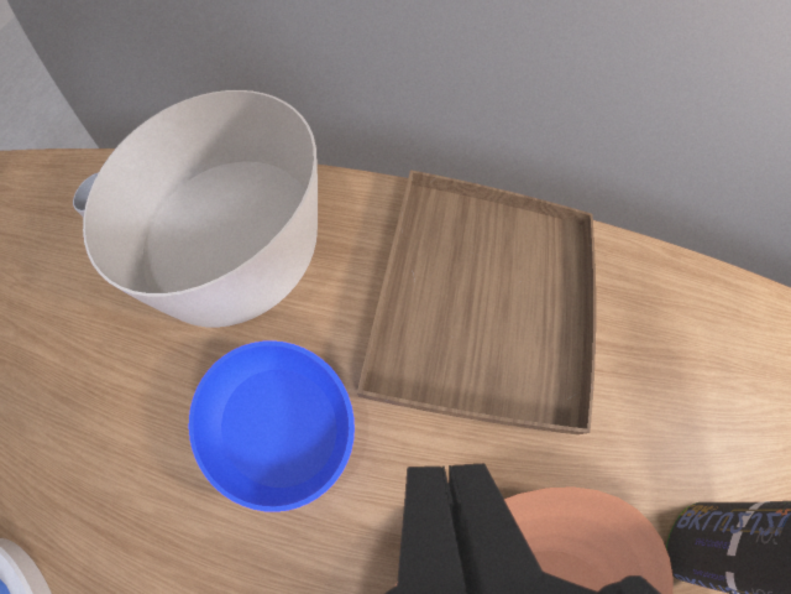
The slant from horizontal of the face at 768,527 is 90 deg.
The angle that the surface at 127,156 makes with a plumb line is 5 deg.
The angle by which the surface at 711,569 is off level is 90 deg.
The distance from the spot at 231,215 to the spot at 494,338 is 176 mm.
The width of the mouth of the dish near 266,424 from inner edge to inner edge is 77 mm.
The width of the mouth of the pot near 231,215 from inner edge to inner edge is 130 mm.
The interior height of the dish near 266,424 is 19 mm.
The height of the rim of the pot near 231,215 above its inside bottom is 58 mm.
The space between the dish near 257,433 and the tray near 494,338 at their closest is 5 mm.
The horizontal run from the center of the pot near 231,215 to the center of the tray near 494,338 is 166 mm.
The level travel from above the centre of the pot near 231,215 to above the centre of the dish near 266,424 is 122 mm.
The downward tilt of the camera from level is 67 deg.
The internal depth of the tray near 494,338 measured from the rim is 12 mm.
